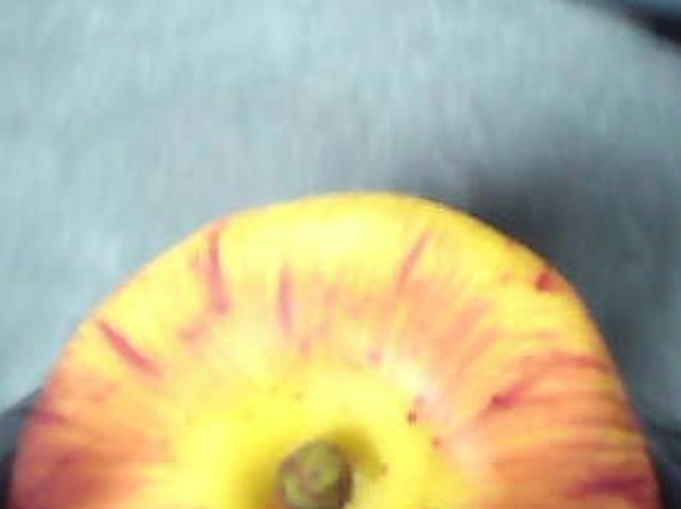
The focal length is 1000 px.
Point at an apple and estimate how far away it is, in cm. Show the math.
Pixel: (341, 434)
Edge pixels: (14, 470), (653, 470)
Apparent span = 653 - 14 = 639 px
Actual span: about 6.1 cm
Depth = focal length * actual span / apparent span = 1000 * 6.1 / 639 = 9.5 cm
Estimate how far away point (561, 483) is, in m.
0.088
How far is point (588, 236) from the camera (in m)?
0.164
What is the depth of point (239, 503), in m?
0.088
